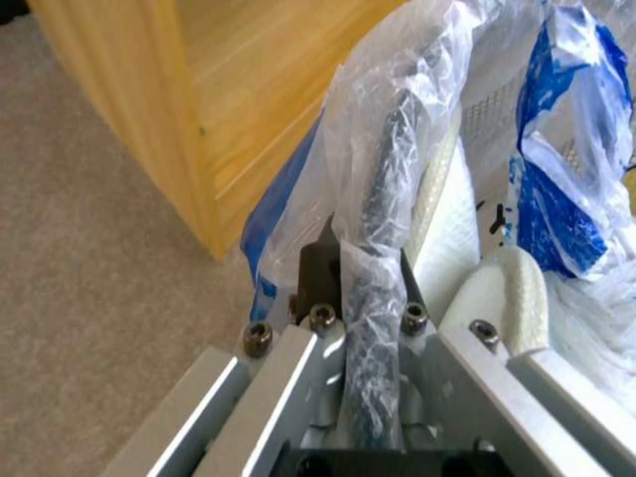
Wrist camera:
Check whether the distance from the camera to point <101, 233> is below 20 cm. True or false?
False

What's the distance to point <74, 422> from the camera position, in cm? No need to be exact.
34

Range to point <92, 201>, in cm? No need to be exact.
44

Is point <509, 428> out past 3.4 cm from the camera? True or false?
True

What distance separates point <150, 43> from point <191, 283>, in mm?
237

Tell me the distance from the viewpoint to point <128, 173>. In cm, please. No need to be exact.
46

